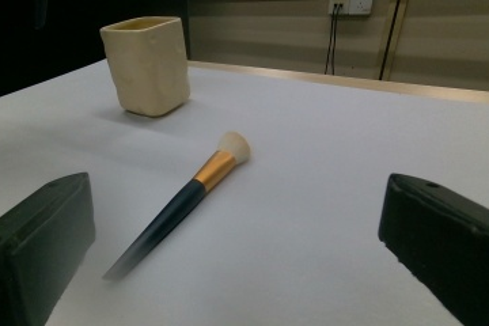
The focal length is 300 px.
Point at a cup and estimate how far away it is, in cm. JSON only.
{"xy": [144, 42], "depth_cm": 32.7}
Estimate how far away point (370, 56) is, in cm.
131.9
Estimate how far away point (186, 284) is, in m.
0.181
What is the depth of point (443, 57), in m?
1.192
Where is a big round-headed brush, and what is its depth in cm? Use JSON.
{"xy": [231, 154], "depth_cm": 27.1}
